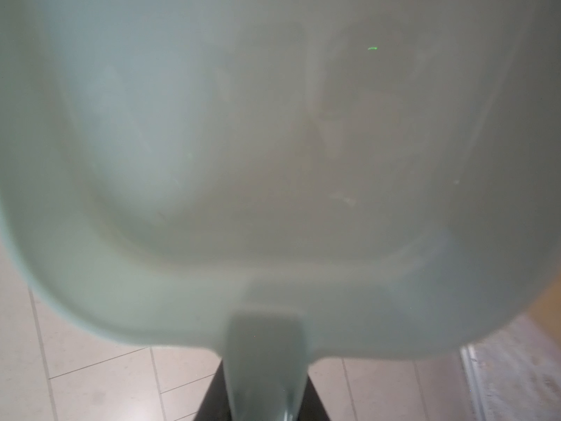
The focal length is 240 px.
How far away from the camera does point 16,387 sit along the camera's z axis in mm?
249

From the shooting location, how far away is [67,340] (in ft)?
0.88

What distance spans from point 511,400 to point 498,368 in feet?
0.11

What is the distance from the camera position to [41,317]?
10.39 inches

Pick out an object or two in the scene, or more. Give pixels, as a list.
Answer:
- dustpan (259, 164)

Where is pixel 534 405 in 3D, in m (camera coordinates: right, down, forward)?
(0.294, 0.212, 0.292)

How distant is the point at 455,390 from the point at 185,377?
0.42 metres

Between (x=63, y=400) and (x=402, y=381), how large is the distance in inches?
19.01

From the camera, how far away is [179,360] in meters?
0.30

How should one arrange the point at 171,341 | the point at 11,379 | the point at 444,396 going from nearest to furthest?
the point at 171,341 → the point at 11,379 → the point at 444,396

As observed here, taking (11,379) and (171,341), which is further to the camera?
(11,379)

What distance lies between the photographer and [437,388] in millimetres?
395

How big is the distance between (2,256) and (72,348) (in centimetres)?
14.1

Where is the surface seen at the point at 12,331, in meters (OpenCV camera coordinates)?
(-0.333, 0.140, 0.253)

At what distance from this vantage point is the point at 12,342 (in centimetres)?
25.2

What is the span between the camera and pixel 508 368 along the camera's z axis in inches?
12.23

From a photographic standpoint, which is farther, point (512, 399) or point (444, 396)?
point (444, 396)

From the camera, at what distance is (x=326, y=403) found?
1.113 ft
